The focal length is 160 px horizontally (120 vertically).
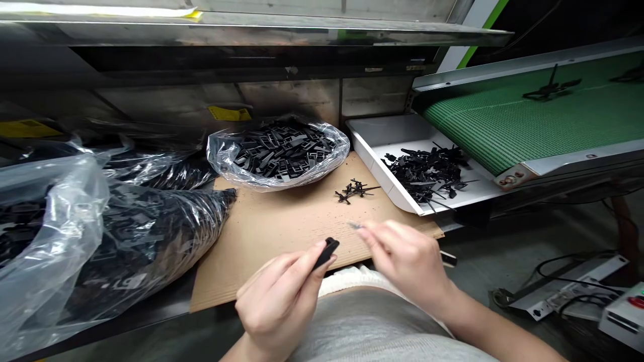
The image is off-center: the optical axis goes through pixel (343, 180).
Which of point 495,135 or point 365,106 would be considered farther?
point 365,106

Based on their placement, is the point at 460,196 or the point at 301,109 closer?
the point at 460,196

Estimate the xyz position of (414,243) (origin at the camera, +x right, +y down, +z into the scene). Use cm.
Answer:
(6.7, 7.9, 15.1)

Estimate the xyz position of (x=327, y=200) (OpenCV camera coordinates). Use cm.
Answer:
(-4.7, 7.3, 45.1)

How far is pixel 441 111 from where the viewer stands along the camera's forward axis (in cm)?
44.1

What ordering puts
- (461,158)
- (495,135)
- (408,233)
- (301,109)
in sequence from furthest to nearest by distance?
(461,158)
(301,109)
(495,135)
(408,233)

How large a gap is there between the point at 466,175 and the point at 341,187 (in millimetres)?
439

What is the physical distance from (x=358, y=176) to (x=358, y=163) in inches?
2.95

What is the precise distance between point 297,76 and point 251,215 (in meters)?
0.481

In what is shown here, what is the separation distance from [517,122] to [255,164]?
0.608 meters

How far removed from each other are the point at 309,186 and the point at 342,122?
326mm

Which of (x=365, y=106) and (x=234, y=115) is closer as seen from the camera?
(x=234, y=115)

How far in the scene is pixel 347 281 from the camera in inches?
11.42

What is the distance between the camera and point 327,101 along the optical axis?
0.484 metres

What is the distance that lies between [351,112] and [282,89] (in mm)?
225

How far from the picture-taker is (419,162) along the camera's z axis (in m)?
0.415

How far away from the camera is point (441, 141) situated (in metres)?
0.676

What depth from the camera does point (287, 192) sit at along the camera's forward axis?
470 millimetres

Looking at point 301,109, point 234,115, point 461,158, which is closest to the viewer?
point 234,115

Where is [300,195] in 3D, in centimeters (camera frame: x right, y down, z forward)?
(-12.6, 5.6, 46.2)

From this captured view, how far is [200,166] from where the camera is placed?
46.8 centimetres

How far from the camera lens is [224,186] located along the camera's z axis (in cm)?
46.7

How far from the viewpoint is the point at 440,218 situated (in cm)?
42.7
